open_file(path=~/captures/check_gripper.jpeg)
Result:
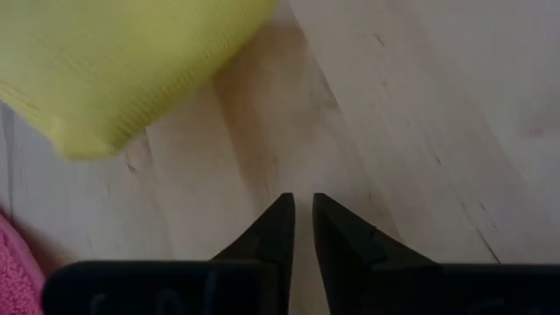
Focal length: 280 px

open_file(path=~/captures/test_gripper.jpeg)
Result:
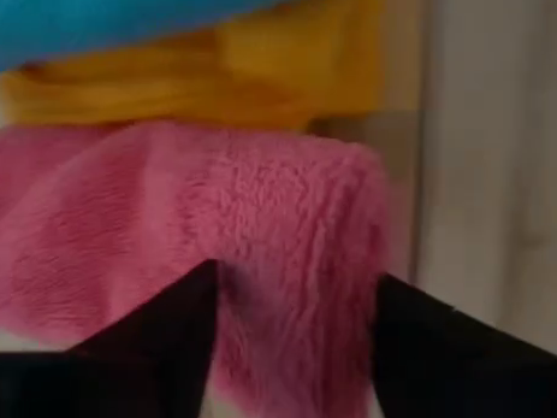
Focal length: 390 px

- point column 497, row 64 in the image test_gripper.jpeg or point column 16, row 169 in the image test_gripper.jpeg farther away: Point column 497, row 64 in the image test_gripper.jpeg.
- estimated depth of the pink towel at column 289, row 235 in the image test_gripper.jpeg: 9.0 centimeters.
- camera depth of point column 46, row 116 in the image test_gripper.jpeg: 12.7 centimeters.
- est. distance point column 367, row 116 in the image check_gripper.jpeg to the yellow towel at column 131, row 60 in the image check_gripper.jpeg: 9.0 centimeters.
